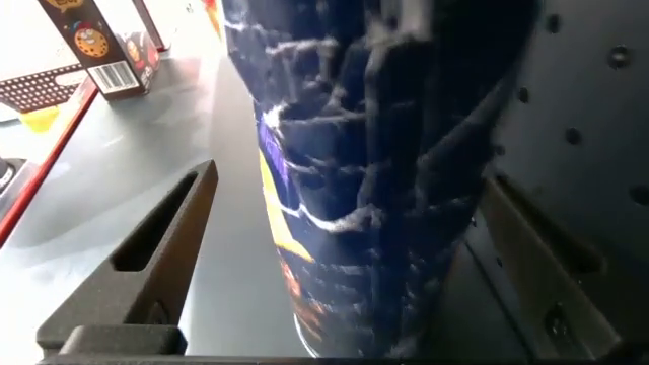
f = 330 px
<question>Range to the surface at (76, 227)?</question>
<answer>The camera is 0.231 m from the surface at (76, 227).</answer>
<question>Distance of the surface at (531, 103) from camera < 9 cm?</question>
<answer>No.</answer>
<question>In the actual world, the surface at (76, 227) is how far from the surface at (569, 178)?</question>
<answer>That's roughly 0.287 m.</answer>
